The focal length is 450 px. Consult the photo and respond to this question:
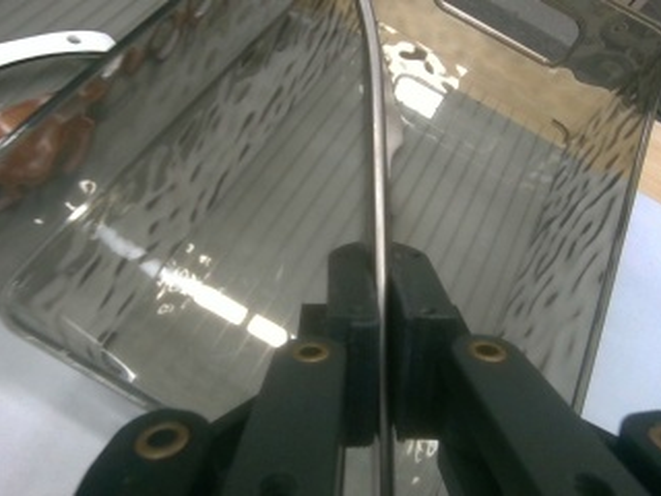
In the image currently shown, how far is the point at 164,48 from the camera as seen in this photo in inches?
6.83

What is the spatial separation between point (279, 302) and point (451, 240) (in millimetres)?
95

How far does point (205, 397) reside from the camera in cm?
18.5

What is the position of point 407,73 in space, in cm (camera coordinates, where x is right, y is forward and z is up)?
(4.7, 27.4, 10.7)

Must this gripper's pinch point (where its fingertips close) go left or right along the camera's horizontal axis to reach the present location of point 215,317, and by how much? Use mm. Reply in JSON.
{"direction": "left", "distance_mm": 60}

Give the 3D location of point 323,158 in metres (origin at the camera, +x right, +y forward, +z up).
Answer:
(-0.004, 0.240, 0.048)

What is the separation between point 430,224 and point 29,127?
0.18 metres

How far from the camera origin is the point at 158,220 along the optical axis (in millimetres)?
174

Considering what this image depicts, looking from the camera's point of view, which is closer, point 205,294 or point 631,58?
point 205,294

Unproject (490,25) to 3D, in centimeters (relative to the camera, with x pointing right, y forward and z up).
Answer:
(9.3, 26.0, 13.0)

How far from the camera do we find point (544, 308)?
0.18 metres

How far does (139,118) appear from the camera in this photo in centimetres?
18.3

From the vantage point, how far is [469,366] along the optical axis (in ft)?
0.22

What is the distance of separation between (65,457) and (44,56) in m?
0.18

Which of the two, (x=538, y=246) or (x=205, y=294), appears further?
(x=538, y=246)

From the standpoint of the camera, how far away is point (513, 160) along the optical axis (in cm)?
26.4

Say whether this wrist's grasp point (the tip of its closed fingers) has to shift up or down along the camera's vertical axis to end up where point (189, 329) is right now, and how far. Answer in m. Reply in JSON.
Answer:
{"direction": "down", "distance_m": 0.029}

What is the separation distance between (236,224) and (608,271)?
6.15 inches

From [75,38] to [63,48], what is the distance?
0.01 meters

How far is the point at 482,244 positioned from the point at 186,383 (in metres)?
0.16

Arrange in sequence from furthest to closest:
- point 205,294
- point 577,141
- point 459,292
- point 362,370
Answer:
1. point 577,141
2. point 459,292
3. point 205,294
4. point 362,370

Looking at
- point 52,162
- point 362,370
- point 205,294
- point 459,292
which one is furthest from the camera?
point 459,292

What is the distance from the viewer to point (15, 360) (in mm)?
179

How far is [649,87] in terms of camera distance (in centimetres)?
21.0

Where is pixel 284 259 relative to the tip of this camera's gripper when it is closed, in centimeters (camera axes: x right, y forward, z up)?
(-3.2, 10.3, 0.1)

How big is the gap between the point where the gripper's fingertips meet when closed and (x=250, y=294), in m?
0.11

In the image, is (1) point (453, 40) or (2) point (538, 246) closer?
(2) point (538, 246)
